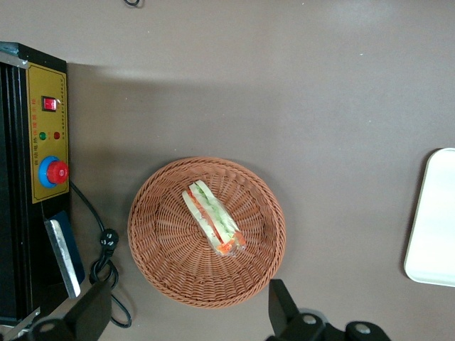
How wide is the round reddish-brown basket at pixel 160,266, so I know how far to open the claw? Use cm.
29.3 centimetres
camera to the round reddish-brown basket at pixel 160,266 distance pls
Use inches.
21.6 inches
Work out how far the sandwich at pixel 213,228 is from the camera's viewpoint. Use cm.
44.2 centimetres
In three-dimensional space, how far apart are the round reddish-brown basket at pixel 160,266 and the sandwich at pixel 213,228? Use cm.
18.2 centimetres
